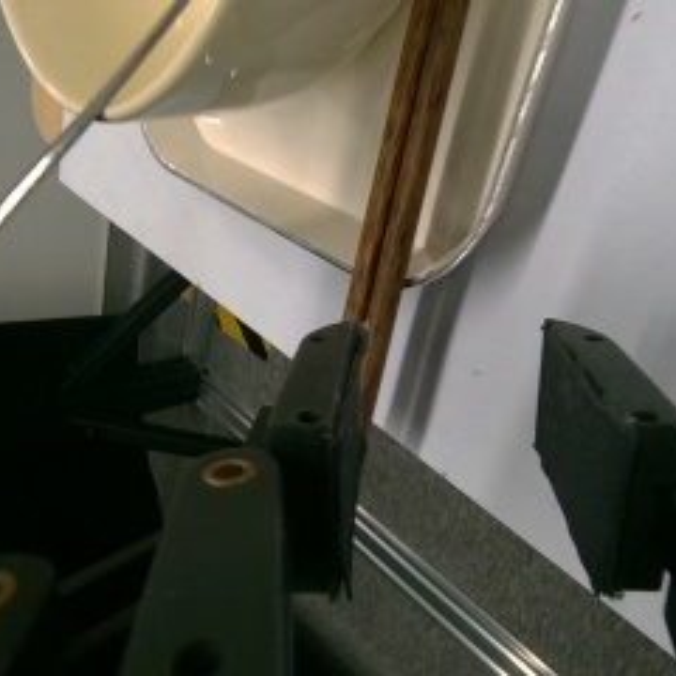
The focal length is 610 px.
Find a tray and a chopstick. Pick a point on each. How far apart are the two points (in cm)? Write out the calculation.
Tray: at (277, 156), depth ~ 19.7 cm
Chopstick: at (440, 49), depth ~ 13.1 cm
Gap in the image plane ~ 4.7 cm
Depth gap = 19.7 - 13.1 = 6.6 cm
Total distance = sqrt(gap in the image plane**2 + depth gap**2) = sqrt(4.7**2 + 6.6**2) = 8.1 cm
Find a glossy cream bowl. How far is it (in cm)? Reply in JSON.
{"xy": [246, 49], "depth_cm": 11.3}
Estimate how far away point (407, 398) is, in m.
0.180
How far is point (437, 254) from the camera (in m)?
0.151
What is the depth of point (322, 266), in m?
0.194
